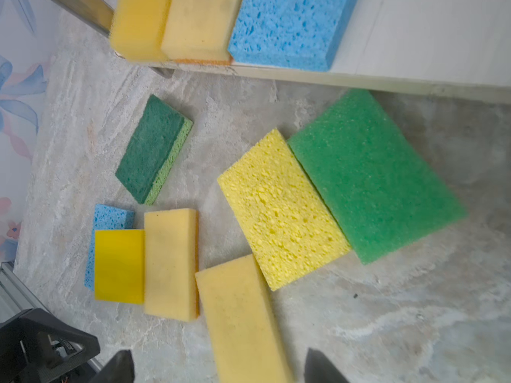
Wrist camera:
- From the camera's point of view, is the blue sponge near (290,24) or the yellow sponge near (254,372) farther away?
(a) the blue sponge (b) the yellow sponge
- b
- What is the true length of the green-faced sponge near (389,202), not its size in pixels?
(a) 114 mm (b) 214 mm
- a
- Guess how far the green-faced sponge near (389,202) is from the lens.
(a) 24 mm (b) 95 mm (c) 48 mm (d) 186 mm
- d
